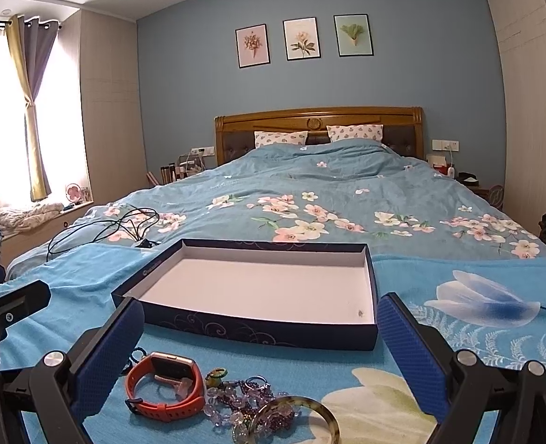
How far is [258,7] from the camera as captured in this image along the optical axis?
2089 mm

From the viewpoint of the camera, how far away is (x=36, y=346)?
0.227 m

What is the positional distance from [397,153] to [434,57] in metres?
0.944

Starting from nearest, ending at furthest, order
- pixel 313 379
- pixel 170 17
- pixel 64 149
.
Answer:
pixel 313 379
pixel 64 149
pixel 170 17

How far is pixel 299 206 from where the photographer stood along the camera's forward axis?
37.11 inches

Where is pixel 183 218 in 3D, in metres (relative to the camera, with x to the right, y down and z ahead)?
(-0.333, -0.013, 1.046)

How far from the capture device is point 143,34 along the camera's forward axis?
2.437 metres

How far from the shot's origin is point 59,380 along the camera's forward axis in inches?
2.06

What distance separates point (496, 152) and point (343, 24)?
172.5cm

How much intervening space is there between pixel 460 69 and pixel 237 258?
251.9cm

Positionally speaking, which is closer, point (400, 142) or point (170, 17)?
point (400, 142)

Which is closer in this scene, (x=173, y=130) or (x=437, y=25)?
(x=437, y=25)

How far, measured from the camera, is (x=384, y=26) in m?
1.879

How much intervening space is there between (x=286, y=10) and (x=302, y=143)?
1255 mm

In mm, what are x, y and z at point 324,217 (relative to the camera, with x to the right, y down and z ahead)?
(157, -15, 867)

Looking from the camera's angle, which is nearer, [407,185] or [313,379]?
[313,379]

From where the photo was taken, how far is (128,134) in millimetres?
2600

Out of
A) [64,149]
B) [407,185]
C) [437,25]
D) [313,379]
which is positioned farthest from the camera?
[64,149]

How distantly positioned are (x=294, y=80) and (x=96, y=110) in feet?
6.004

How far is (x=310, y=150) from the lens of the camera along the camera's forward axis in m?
2.037

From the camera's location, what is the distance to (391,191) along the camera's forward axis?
46.09 inches

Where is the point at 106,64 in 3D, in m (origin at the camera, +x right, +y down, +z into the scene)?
(-1.611, -1.542, 2.157)

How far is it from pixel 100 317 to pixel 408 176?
4.904 feet
